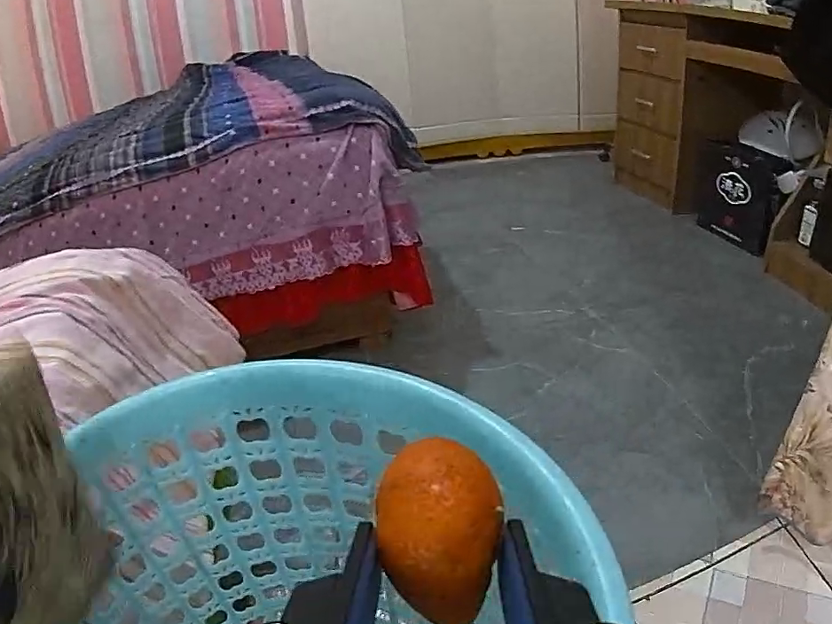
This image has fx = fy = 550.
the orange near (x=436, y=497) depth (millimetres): 111
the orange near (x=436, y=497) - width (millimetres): 27
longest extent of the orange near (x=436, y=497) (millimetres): 39
